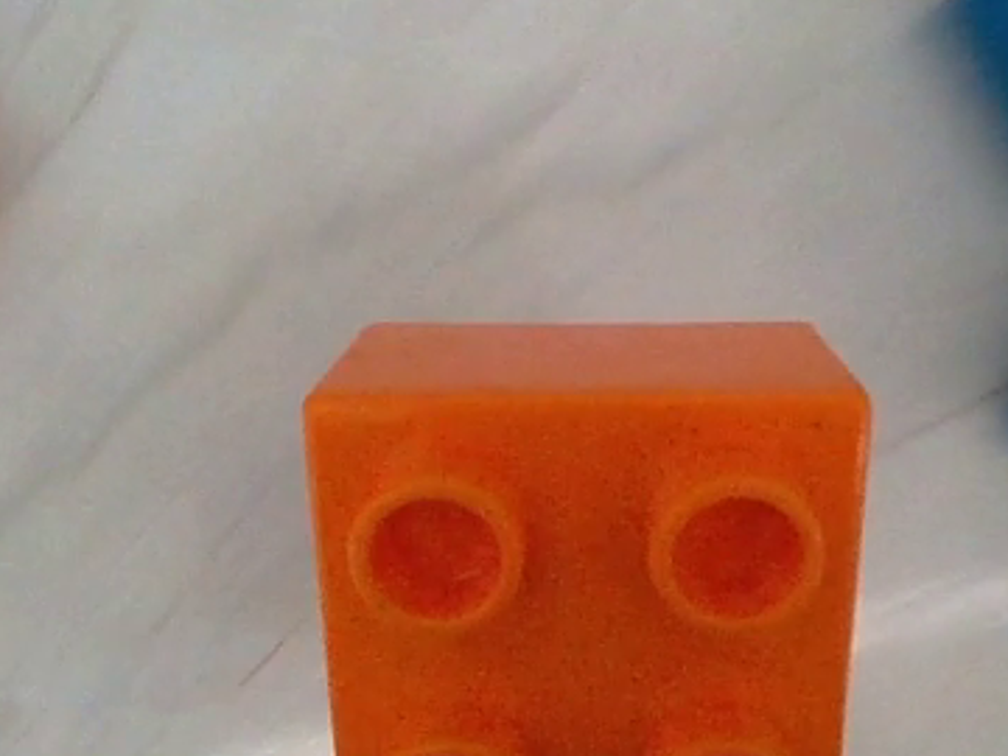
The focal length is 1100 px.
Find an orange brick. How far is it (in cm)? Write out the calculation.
Location: (586, 530)
Edges: (334, 729), (841, 729)
Size in pixels = 841 - 334 = 507 px
True size: about 3.0 cm
Depth = focal length * true size / size in pixels = 1100 * 3.0 / 507 = 6.5 cm
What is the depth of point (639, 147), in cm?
14.0
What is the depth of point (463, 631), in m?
0.063
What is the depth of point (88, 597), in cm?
13.9
